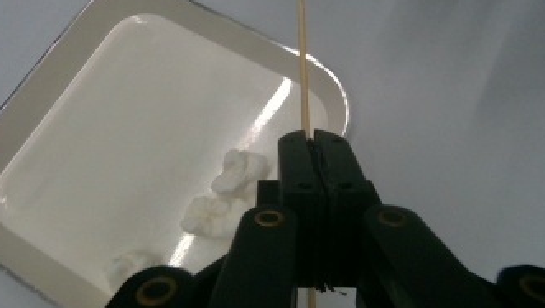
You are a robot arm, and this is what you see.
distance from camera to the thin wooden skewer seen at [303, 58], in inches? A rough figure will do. 7
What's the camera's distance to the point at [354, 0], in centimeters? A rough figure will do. 20
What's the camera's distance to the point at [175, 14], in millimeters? 192
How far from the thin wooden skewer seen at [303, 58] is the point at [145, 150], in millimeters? 92
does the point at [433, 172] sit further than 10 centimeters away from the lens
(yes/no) Yes.
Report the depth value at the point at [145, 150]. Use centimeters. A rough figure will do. 18
